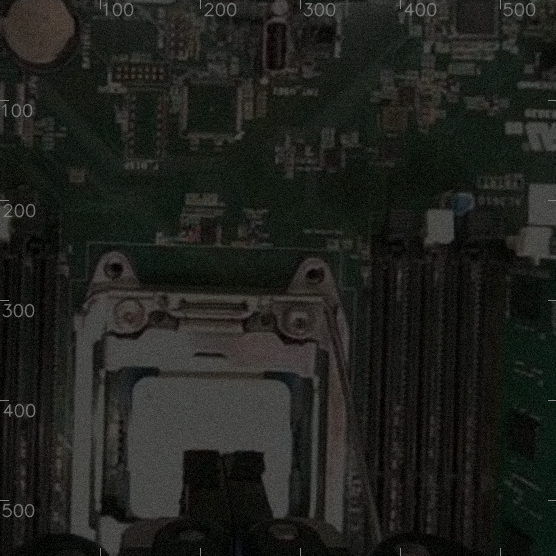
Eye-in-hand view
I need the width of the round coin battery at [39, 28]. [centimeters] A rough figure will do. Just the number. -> 2
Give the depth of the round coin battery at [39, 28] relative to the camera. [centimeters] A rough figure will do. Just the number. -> 20
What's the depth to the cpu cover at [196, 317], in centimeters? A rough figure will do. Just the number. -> 20
